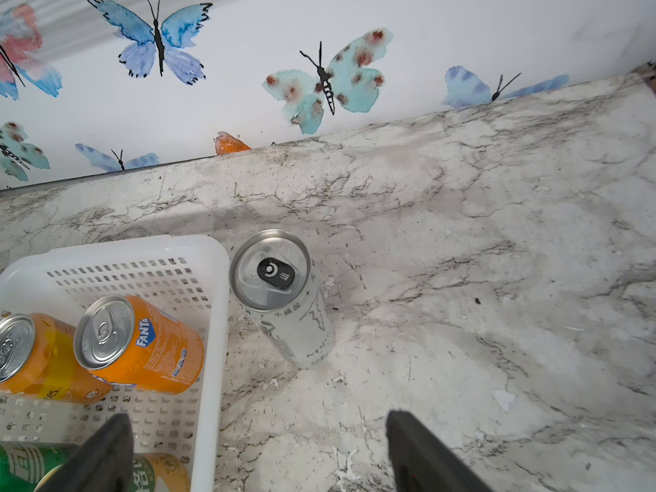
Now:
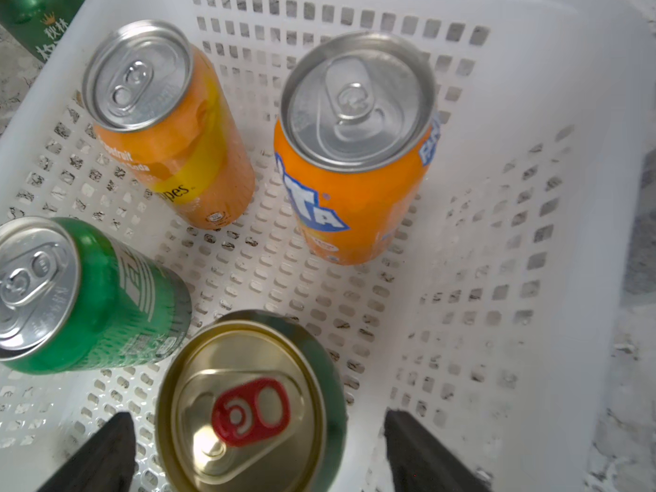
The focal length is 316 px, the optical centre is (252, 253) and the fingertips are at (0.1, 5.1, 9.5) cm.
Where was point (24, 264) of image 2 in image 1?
out of view
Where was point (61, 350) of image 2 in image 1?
out of view
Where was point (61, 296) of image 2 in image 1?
out of view
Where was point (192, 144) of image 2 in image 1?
[44, 370]
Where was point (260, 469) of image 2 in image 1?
out of view
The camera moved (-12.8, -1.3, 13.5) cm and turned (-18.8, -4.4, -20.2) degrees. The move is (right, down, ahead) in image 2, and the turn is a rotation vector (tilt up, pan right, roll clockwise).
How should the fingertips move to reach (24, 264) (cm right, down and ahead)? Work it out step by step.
Match in image 1: out of view, so can't triangulate
Depth ≈ 12.6 cm
Right of the camera = (x − centre x) × depth ÷ focal length = (24 − 252) × 12.6 ÷ 316 = -9.1 cm
Down from the camera = (y − centre y) × depth ÷ focal length = (264 − 253) × 12.6 ÷ 316 = 0.4 cm
Offset = (right, down, depth) − fingertips = (-9.1, 0.4, 12.6) − (0.1, 5.1, 9.5) = (-9.2, -4.7, 3.1) cm
Is that point where the fingertips would close? no
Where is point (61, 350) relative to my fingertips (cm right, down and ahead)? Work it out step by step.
Match in image 1: out of view, so can't triangulate
Depth ≈ 12.5 cm
Right of the camera ≈ -7.6 cm
Down from the camera ≈ 3.6 cm
Offset = (right, down, depth) − fingertips = (-7.6, 3.6, 12.5) − (0.1, 5.1, 9.5) = (-7.7, -1.5, 3.0) cm
Is that point where the fingertips would close? no
